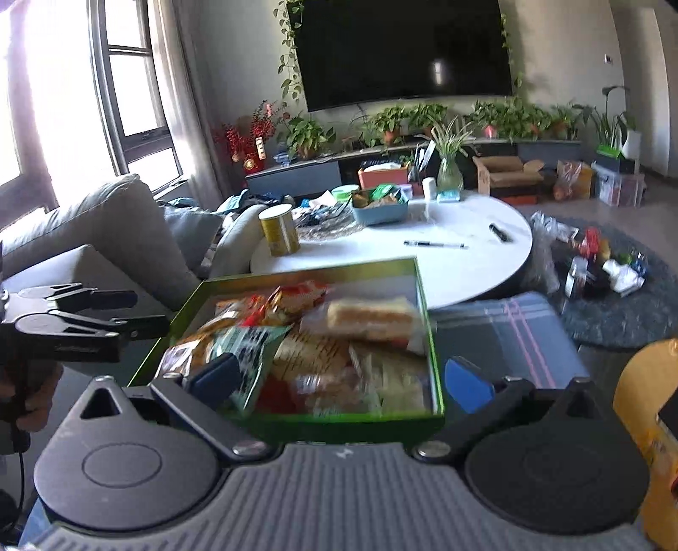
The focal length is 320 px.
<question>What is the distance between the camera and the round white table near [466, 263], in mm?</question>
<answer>About 623 millimetres.</answer>
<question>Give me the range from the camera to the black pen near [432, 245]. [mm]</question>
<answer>The camera is 714 millimetres from the black pen near [432, 245].</answer>
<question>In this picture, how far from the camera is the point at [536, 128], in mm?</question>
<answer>It's 1814 millimetres away.</answer>
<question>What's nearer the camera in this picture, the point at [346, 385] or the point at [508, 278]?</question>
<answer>Looks like the point at [346, 385].</answer>
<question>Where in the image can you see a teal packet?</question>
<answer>[246, 352]</answer>
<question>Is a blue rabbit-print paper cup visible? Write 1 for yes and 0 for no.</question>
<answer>0</answer>
